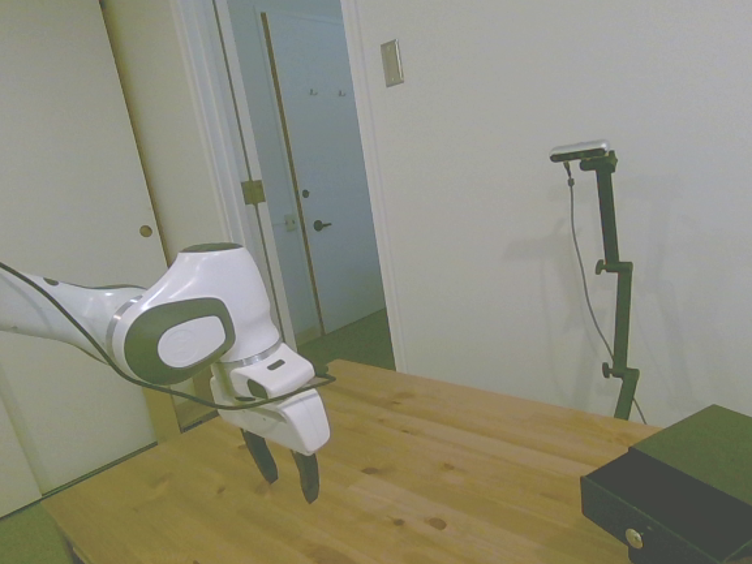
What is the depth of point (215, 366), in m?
0.61
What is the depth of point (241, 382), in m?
0.59
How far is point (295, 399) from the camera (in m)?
0.59
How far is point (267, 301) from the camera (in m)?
0.61
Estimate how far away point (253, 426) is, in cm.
66.5
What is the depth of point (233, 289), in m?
0.57
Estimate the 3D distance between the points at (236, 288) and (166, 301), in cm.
7.6
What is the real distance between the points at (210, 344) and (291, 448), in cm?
18.2
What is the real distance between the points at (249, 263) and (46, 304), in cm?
20.4
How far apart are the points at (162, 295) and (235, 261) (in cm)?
8.3
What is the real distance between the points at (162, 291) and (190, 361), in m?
0.08
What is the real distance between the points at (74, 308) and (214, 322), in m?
0.16
